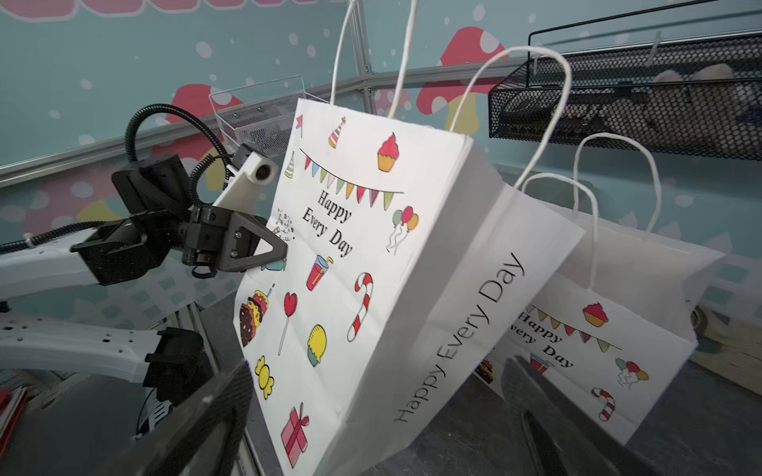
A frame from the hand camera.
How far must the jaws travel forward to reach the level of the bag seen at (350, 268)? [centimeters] 11.0 centimeters
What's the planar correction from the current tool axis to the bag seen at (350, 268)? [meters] Left: 0.021 meters / down: 0.029 meters
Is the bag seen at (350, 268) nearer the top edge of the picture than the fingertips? Yes
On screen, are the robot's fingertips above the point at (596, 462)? Yes
